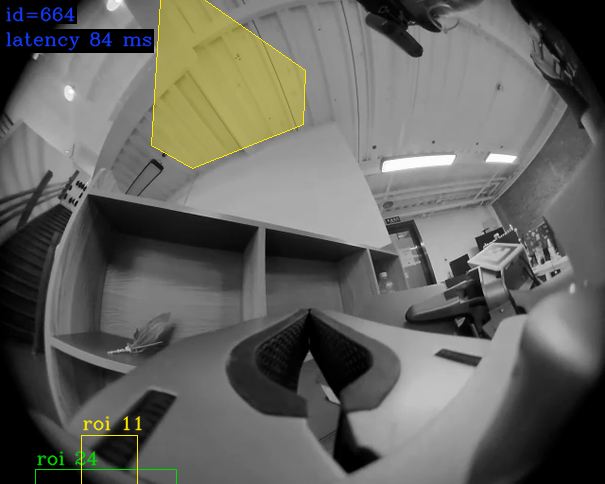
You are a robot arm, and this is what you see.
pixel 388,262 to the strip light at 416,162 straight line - 165.6 cm
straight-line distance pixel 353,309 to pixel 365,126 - 195.3 cm
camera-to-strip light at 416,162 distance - 135.8 cm
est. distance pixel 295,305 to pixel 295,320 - 27.9 cm
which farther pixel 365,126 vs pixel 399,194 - Pixel 399,194
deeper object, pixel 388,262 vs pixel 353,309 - Pixel 388,262
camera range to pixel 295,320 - 9.0 cm
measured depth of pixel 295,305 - 34.4 cm
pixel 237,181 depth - 125.0 cm
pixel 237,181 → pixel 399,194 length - 261.7 cm
